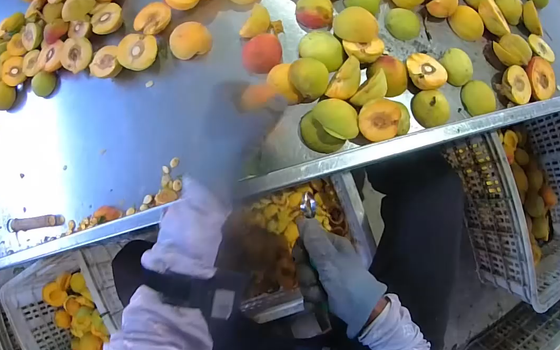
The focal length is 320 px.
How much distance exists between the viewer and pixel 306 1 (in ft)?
1.39

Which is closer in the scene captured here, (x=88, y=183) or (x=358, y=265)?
(x=358, y=265)

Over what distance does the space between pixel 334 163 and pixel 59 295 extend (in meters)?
0.85

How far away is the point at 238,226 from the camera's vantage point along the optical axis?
2.138 feet

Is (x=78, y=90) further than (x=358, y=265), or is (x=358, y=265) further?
(x=78, y=90)

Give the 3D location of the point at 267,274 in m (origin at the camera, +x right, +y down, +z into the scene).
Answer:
(-0.023, 0.205, 0.645)

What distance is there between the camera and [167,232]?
1.016 feet

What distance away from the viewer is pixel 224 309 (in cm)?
30.7

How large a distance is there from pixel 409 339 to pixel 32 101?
731mm

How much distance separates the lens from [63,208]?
45.0 cm

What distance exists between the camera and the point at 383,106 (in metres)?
0.37

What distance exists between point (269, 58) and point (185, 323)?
34.4 cm

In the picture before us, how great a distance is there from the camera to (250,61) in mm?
422

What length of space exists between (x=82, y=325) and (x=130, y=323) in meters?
0.65

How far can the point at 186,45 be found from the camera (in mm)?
429

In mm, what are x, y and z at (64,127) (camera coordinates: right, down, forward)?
(-374, -94, 474)

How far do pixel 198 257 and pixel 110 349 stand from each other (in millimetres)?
131

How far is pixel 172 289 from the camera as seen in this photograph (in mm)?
289

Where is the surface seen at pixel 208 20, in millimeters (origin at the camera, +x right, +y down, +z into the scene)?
(-105, -249, 465)

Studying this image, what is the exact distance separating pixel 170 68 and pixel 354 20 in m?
0.28
